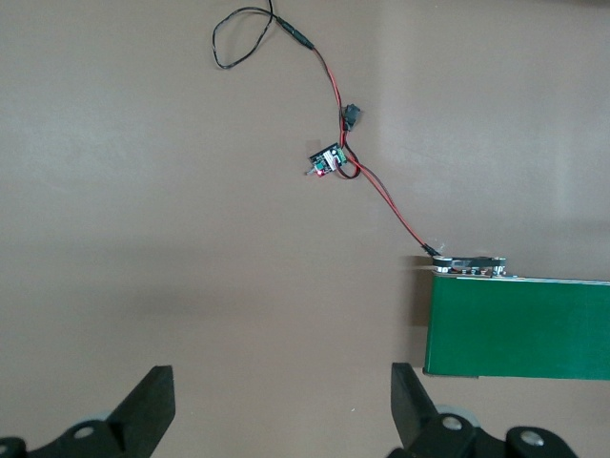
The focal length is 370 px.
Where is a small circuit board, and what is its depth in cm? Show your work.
Location: (331, 157)
Opposite edges: (308, 171), (342, 152)
Size in pixels = √((342 − 308)² + (171 − 152)²) = 39 px
Actual size ≈ 6.0 cm
Distance from the camera = focal length × actual size / size in pixels = 370 × 6.0 / 39 = 56.9 cm
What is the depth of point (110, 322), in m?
0.60
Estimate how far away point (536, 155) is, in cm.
58.5
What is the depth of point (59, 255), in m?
0.58
